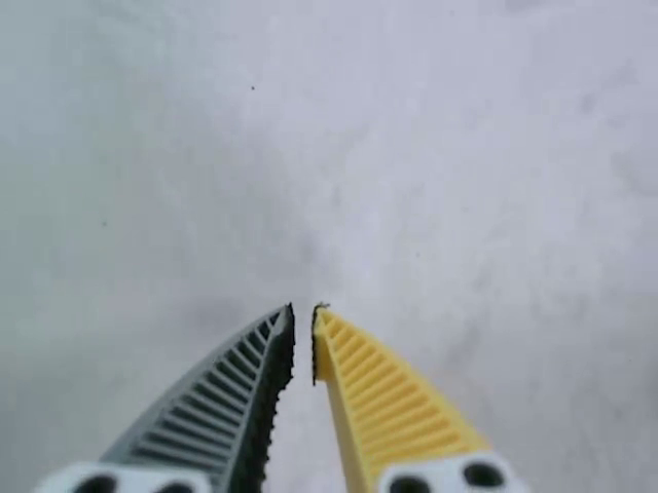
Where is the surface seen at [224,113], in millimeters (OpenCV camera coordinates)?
(-34, -43, 149)

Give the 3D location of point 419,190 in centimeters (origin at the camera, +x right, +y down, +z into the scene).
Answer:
(2.9, -1.9, 14.8)

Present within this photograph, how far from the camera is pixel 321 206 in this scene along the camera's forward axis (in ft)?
0.486

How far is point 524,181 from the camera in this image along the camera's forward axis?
0.149 meters

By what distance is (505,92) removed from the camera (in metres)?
0.150

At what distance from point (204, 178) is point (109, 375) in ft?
0.225

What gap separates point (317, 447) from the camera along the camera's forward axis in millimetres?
146

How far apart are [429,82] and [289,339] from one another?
0.304 ft

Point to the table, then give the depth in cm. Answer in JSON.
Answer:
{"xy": [411, 123], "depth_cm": 14.9}

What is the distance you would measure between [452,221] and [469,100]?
3.9 cm

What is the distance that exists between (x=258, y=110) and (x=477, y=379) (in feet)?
0.362

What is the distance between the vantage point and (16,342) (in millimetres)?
146

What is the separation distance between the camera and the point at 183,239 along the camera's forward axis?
147 mm

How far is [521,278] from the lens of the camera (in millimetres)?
148

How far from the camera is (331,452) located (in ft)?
0.479
